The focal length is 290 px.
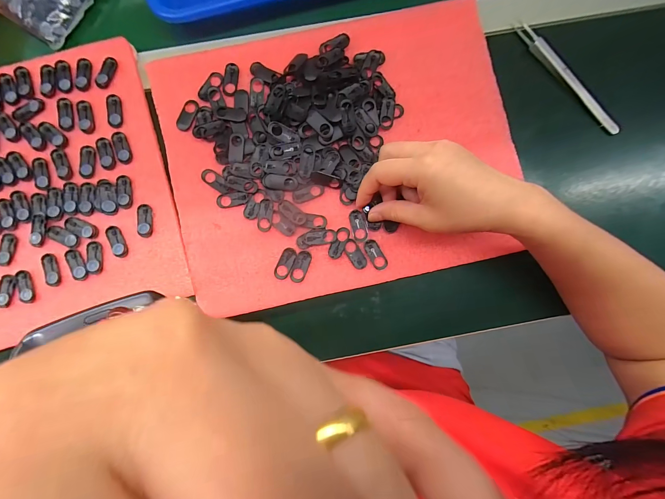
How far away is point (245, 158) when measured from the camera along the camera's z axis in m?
0.282

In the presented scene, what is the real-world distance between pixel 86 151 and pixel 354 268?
11.21 inches

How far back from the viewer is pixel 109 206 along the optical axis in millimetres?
275

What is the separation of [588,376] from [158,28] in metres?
0.619

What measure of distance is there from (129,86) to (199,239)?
0.554ft

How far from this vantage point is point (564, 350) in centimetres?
32.6

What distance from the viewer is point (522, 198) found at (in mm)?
217

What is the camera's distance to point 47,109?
284mm

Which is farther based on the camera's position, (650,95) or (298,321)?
(650,95)

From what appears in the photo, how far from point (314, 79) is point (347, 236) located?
15.6cm

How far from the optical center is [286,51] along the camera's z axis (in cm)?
29.2

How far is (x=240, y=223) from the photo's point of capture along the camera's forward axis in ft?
0.928

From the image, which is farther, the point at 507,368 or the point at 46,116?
the point at 507,368

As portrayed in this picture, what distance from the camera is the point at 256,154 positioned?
0.922 feet

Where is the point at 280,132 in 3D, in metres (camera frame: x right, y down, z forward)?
(-0.050, -0.114, 0.283)

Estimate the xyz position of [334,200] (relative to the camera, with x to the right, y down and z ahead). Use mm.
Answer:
(2, -48, 287)

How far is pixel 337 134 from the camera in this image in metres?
0.284

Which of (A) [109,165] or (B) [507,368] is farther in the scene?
(B) [507,368]

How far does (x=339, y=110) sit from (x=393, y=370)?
32.1cm

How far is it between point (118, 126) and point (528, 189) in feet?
1.226

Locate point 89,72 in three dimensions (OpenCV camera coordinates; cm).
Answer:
(-23.9, -17.4, 28.5)
